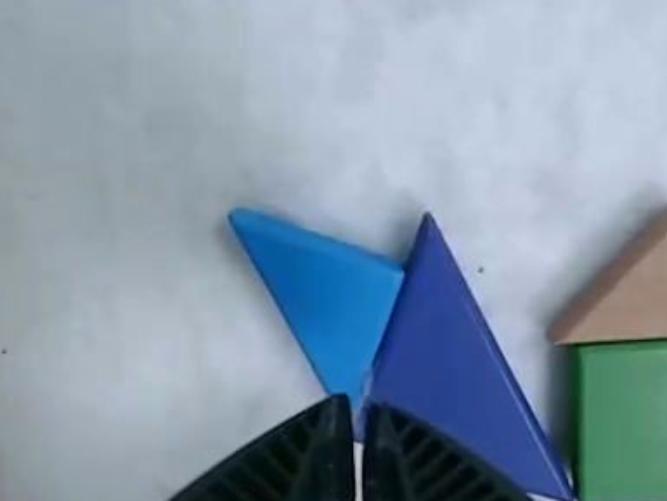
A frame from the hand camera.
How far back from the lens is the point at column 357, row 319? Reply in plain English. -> Roughly 0.144 metres from the viewpoint.
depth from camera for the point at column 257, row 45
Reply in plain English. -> About 0.144 metres from the camera.
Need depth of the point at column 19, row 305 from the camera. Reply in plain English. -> 0.162 metres or so.
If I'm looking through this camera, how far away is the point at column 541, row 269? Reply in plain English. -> It's about 0.147 metres away.
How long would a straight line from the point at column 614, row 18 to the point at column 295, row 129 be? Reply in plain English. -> Around 0.059 metres.
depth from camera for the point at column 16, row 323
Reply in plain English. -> Looks like 0.163 metres.
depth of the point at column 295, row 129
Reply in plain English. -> Somewhere near 0.147 metres.
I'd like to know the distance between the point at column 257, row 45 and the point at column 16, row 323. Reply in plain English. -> That's roughly 0.074 metres.
